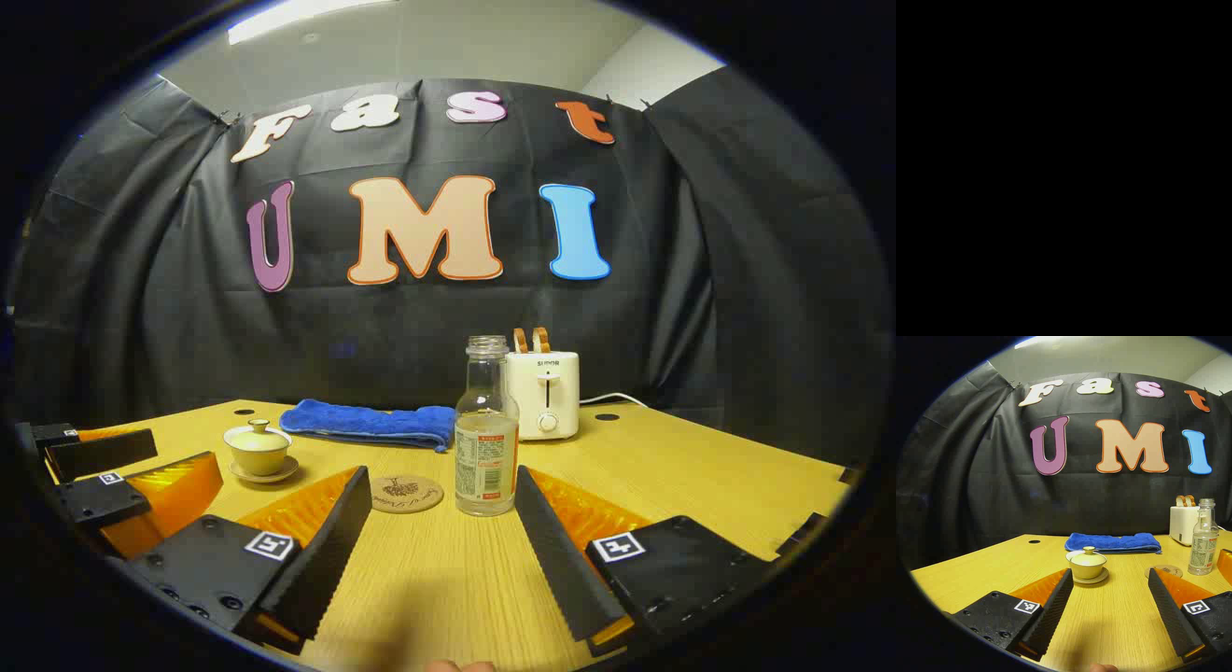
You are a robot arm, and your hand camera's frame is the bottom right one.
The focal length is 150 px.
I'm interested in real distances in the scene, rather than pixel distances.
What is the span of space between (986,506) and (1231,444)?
141.6 cm

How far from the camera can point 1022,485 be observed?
0.78 m

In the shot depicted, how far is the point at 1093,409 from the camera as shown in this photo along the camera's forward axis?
655 millimetres

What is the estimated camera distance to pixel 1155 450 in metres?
0.56

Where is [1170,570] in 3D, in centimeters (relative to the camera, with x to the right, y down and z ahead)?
(23.3, 18.0, 24.6)

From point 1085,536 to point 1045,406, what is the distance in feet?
2.89

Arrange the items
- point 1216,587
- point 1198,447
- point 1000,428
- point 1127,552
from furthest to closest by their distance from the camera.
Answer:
1. point 1000,428
2. point 1198,447
3. point 1127,552
4. point 1216,587

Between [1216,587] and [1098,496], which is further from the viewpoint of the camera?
[1098,496]

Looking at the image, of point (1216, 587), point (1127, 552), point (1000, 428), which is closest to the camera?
point (1216, 587)

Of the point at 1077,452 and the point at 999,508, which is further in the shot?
the point at 999,508

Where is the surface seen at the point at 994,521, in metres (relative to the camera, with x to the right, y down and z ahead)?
(-0.392, 0.098, 0.755)

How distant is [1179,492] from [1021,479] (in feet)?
2.65

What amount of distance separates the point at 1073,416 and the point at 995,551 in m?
0.80

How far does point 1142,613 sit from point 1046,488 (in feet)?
2.26

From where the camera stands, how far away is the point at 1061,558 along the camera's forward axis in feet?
1.42

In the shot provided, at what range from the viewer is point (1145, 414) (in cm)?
56.9

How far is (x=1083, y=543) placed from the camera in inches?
18.74

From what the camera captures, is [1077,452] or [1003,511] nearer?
[1077,452]

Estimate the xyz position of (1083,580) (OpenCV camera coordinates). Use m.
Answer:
(0.027, 0.172, 0.260)

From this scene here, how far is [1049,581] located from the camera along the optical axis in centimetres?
11.9

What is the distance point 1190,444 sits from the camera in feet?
1.58

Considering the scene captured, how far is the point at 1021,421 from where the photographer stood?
793 mm

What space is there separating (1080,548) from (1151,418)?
0.78 metres
